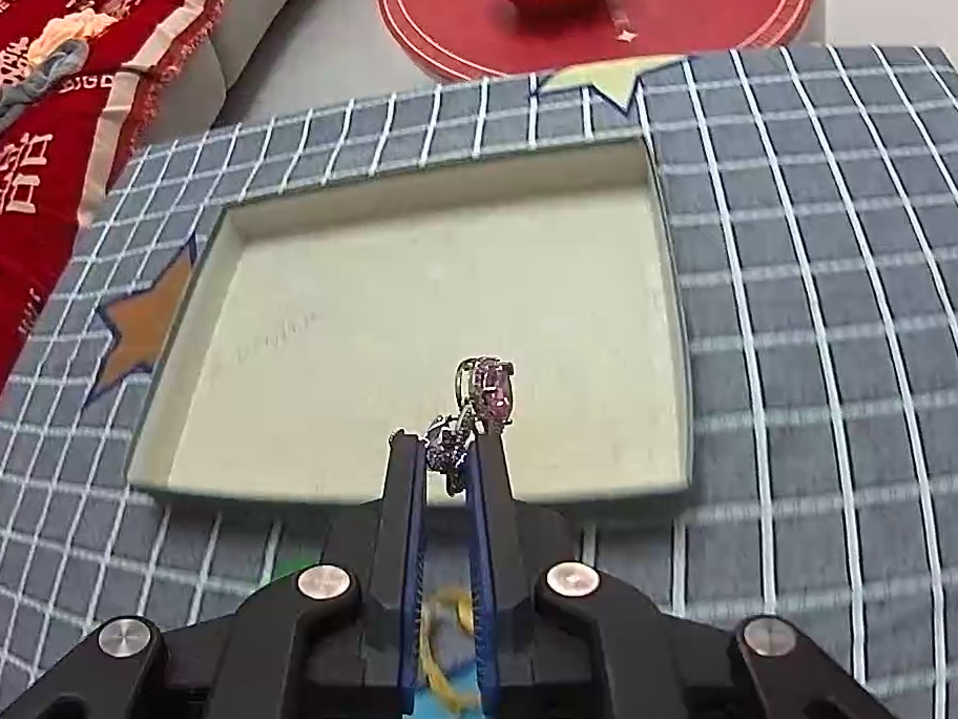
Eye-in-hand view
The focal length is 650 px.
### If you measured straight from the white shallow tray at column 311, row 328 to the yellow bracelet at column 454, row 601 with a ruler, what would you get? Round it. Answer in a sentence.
Taking depth into account, the white shallow tray at column 311, row 328 and the yellow bracelet at column 454, row 601 are 7 inches apart.

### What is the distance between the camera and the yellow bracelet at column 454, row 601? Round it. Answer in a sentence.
Looking through the camera, the yellow bracelet at column 454, row 601 is about 10 inches away.

